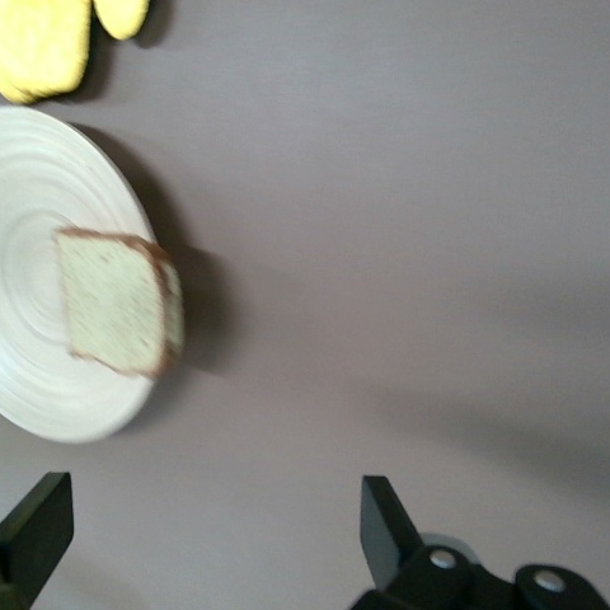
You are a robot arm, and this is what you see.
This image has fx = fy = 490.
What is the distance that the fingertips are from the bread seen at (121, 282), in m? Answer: 0.233 metres
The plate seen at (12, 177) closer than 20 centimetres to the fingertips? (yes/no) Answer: no
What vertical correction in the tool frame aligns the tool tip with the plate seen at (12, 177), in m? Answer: up: 0.141 metres
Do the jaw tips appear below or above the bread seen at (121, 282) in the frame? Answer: below
